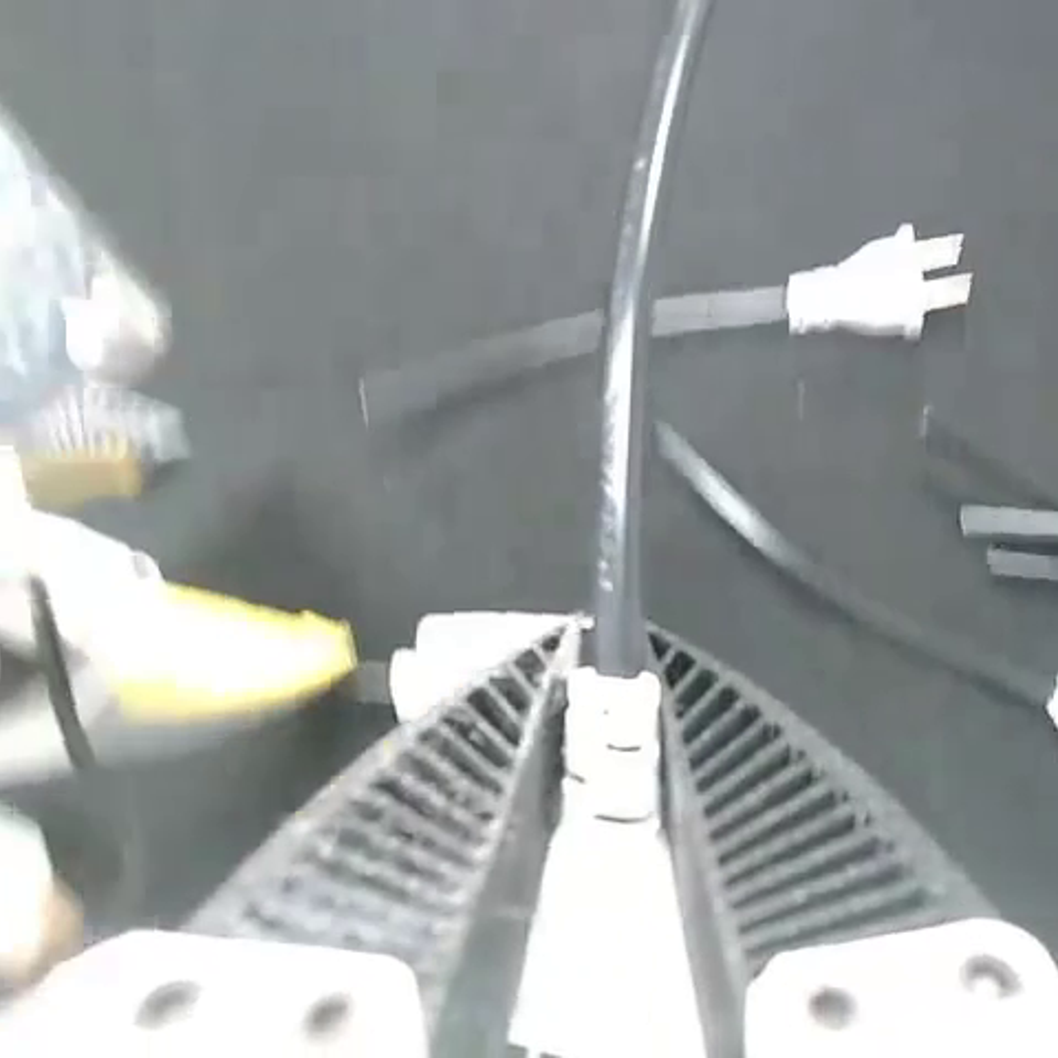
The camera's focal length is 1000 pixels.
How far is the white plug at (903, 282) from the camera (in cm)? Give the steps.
Real size ~ 5.4 cm
Edges: (793, 276), (971, 286)
Size in pixels = sqrt((971 - 793)**2 + (286 - 276)**2) = 178 px
Distance from the camera = focal length * real size / size in pixels = 1000 * 5.4 / 178 = 30.3 cm
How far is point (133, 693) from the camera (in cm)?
21.6
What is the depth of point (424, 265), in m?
0.316
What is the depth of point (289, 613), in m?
0.282
